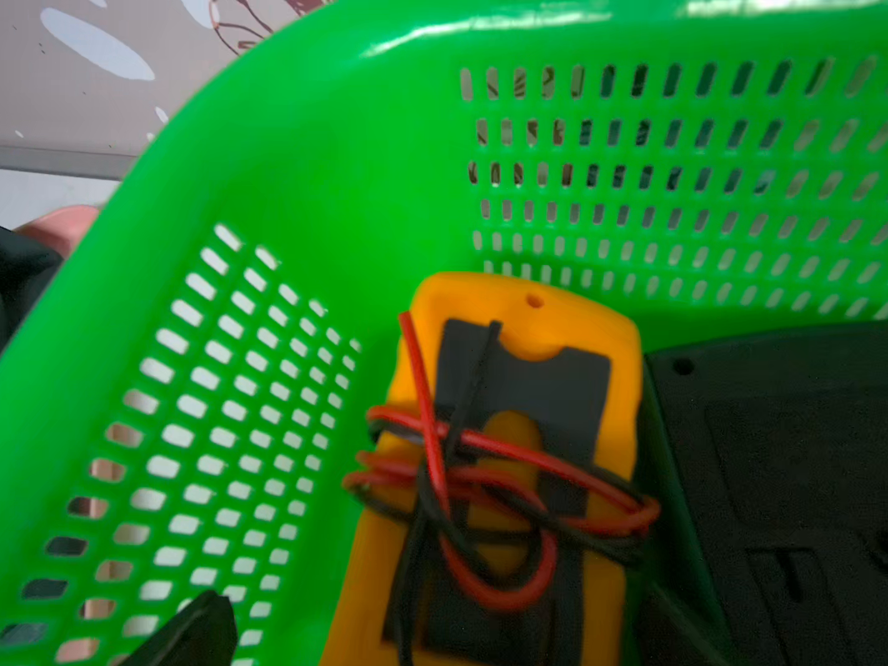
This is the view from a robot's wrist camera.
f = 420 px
<question>Move the jaws to point at the green basket seen at [730, 165]: how far each way?
Options: left 7 cm, down 8 cm | left 7 cm, up 8 cm | right 7 cm, up 8 cm | right 7 cm, down 8 cm</question>
<answer>right 7 cm, up 8 cm</answer>
<question>Guess how far the green basket seen at [730, 165] is from the lens.
Options: 10 cm | 22 cm | 47 cm | 100 cm</question>
<answer>10 cm</answer>
